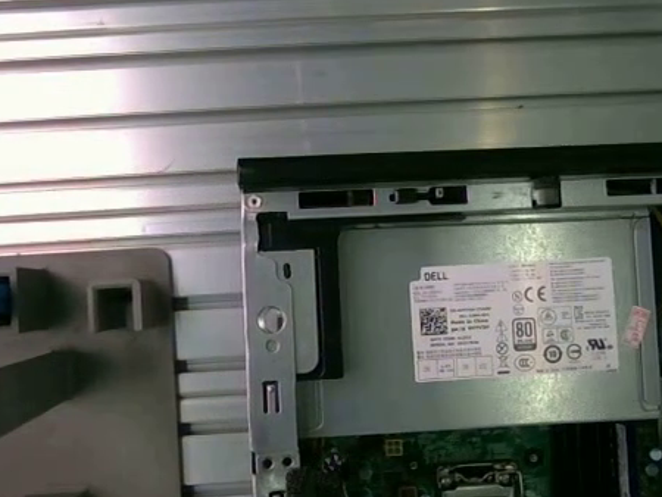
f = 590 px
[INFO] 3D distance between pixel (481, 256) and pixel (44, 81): 30.0 cm
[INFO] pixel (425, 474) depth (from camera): 35.5 cm
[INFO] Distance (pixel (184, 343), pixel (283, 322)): 18.1 cm
